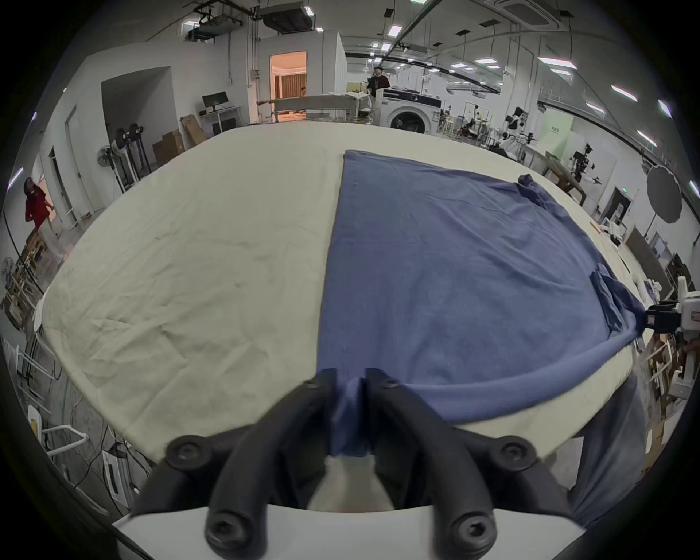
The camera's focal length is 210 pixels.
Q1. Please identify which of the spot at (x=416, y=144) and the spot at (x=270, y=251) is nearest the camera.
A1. spot at (x=270, y=251)

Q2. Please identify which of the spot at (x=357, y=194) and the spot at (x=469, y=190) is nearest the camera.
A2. spot at (x=357, y=194)

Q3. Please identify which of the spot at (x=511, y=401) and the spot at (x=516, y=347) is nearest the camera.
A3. spot at (x=511, y=401)

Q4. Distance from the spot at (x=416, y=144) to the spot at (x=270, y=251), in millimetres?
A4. 641

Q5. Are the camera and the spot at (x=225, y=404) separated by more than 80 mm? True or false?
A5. True

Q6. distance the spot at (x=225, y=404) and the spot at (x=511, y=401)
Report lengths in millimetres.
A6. 208

